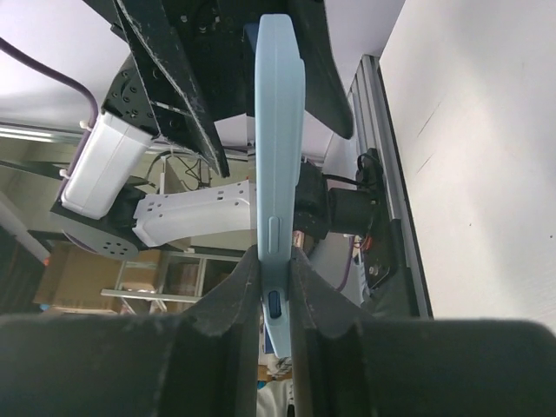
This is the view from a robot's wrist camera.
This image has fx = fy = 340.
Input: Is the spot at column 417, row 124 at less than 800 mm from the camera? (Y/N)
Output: Y.
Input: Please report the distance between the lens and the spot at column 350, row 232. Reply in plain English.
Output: Depth: 465 mm.
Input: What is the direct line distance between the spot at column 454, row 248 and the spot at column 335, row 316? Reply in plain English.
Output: They're about 261 mm apart.
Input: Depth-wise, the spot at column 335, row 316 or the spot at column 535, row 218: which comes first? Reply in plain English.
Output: Should be the spot at column 335, row 316.
